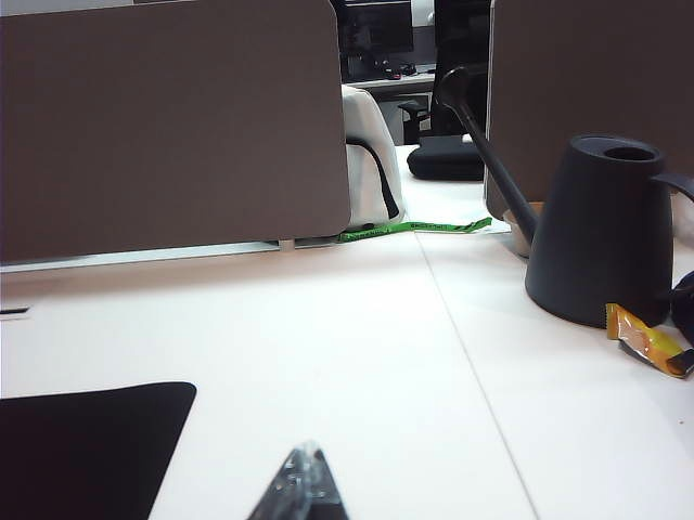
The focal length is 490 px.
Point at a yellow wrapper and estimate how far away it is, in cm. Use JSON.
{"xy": [647, 340], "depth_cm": 44.9}
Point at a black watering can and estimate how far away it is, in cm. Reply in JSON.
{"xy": [596, 229], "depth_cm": 47.8}
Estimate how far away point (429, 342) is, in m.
0.496
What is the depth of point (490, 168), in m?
0.629
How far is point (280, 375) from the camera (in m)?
0.464
